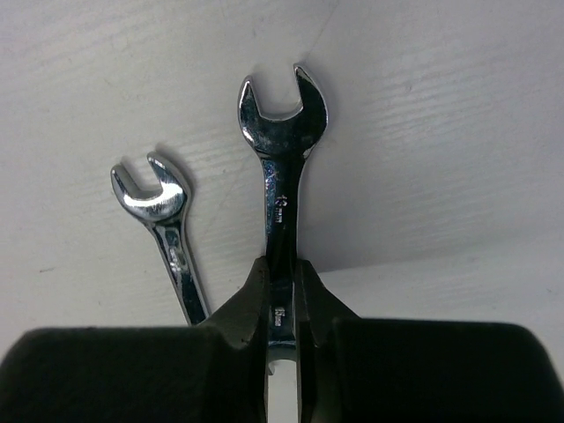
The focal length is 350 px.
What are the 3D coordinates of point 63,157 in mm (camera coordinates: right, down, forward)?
(-84, -21, 129)

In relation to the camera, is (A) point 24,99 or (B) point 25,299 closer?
(A) point 24,99

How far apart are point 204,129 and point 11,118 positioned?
7.1cm

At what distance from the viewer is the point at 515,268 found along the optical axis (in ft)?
0.456

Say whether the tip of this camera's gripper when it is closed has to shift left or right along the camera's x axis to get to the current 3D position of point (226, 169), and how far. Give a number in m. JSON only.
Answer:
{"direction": "left", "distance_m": 0.019}

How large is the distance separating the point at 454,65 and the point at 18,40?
5.23 inches

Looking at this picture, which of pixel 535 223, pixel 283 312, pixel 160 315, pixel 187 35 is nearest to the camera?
pixel 187 35

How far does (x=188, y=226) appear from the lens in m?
0.142

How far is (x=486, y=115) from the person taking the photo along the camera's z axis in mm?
107

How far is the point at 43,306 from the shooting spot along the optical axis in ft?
0.598

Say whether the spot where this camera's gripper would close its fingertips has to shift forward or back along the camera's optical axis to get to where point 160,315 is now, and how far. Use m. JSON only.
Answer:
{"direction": "forward", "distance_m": 0.028}

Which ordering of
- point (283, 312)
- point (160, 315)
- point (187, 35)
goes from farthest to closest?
point (160, 315)
point (283, 312)
point (187, 35)

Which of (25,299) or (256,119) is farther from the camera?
(25,299)

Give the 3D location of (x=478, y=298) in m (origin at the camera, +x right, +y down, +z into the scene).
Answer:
(0.084, 0.037, 0.150)

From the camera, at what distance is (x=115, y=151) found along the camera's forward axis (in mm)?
126

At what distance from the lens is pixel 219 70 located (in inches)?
4.19

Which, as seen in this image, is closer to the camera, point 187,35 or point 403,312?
point 187,35

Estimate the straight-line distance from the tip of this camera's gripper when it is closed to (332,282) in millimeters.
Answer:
24

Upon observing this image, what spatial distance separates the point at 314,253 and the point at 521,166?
0.262 ft

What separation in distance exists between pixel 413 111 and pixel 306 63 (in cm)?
3.7

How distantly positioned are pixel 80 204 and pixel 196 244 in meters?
0.050

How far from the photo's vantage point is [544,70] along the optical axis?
9.8cm

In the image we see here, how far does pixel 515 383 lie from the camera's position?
3.0 cm

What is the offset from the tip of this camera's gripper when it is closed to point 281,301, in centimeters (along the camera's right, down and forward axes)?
(0.0, 1.5, 0.1)

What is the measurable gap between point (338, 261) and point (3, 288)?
0.566 feet

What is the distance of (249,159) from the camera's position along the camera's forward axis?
12.2 centimetres

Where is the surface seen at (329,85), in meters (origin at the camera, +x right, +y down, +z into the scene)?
(0.013, -0.039, 0.106)
